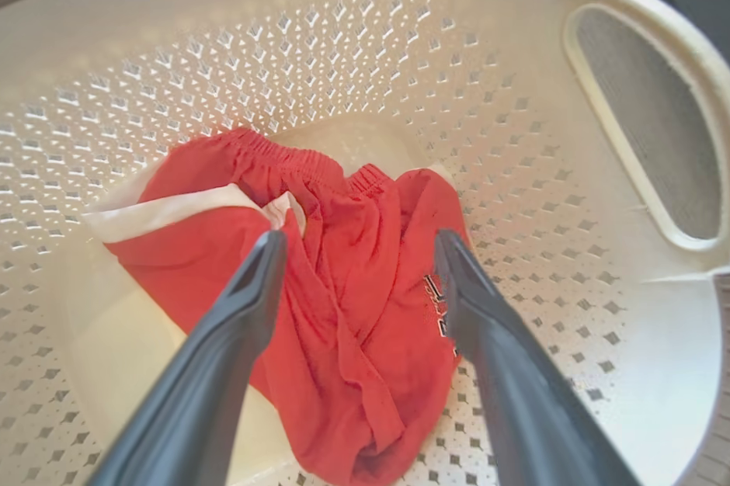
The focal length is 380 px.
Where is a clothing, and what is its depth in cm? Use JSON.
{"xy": [354, 366], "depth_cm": 18.1}
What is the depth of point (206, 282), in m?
0.202
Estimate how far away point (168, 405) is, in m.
0.061
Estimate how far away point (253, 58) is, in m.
0.162
